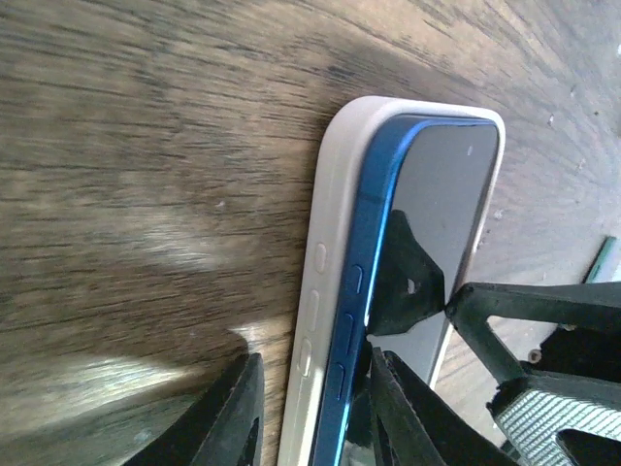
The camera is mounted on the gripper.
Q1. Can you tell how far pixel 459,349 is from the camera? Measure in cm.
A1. approximately 20.5 cm

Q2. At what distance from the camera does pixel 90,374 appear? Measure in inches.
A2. approximately 2.7 in

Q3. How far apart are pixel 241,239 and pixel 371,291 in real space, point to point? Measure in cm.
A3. approximately 3.0 cm

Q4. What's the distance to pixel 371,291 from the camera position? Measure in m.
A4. approximately 0.083 m

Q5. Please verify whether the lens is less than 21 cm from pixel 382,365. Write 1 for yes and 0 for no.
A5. 1

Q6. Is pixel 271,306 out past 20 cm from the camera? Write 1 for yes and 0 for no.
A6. 0

